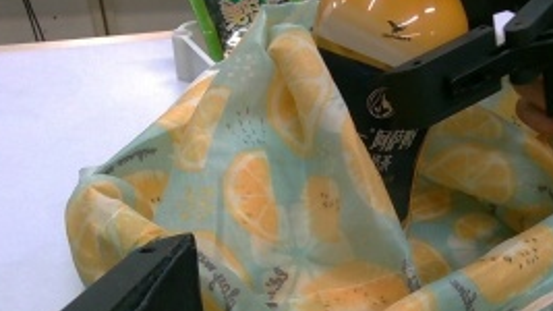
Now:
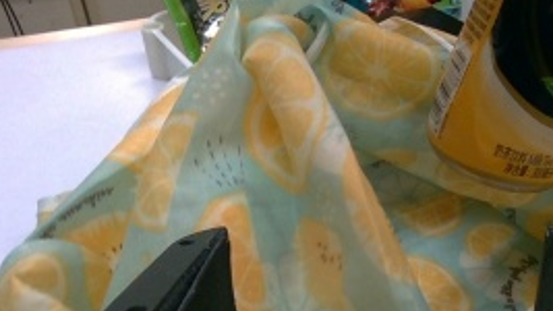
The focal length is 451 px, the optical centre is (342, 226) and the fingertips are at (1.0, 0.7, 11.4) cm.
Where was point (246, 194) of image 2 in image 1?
[266, 152]
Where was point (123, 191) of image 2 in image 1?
[162, 155]
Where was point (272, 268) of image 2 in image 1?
[284, 211]
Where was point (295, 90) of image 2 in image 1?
[307, 70]
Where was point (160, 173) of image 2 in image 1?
[199, 130]
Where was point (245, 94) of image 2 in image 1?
[268, 75]
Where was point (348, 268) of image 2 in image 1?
[344, 207]
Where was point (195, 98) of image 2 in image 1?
[229, 76]
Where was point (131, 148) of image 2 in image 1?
[173, 118]
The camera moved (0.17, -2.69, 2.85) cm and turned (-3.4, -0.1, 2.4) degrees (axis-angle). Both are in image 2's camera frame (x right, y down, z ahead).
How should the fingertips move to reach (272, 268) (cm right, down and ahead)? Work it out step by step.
Same point in image 1: (284, 211)
Lens distortion: small
With the camera's turn undone = (284, 211) rotated by (3.4, 0.1, -2.4) degrees = (283, 187)
Parallax in y = 187 - 268 = -81 px
Pixels from centre = 187 - 226 = -39 px
Depth = (focal length · move down - pixels from centre · move ahead) / parallax = (451 · (-2.69) - (-39) · 2.85) / (-81) = (-1213.19 - (-111.15)) / (-81) = -1102.04 / (-81) = 13.6 cm
Right of the camera = (x - centre x) · depth / focal length = (272 - 342) · 13.6 / 451 = -2.1 cm
Down from the camera = (y - centre y) · depth / focal length = (268 - 226) · 13.6 / 451 = 1.3 cm
From the fingertips = (right, down, depth) - fingertips = (-2.1, 1.3, 13.6) - (1.0, 0.7, 11.4) = (-3.1, 0.6, 2.2) cm
If I closed now, would that point be between the fingertips? no
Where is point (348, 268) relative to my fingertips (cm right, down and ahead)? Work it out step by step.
Same point in image 1: (344, 207)
Lens distortion: small
With the camera's turn undone = (344, 207) rotated by (3.4, 0.1, -2.4) degrees = (343, 180)
Parallax in y = 180 - 268 = -88 px
Pixels from centre = 180 - 226 = -46 px
Depth = (focal length · move down - pixels from centre · move ahead) / parallax = (451 · (-2.69) - (-46) · 2.85) / (-88) = (-1213.19 - (-131.1)) / (-88) = -1082.09 / (-88) = 12.3 cm
Right of the camera = (x - centre x) · depth / focal length = (348 - 342) · 12.3 / 451 = 0.2 cm
Down from the camera = (y - centre y) · depth / focal length = (268 - 226) · 12.3 / 451 = 1.1 cm
From the fingertips = (right, down, depth) - fingertips = (0.2, 1.1, 12.3) - (1.0, 0.7, 11.4) = (-0.8, 0.4, 0.9) cm
If I closed now, would that point be between the fingertips? maybe
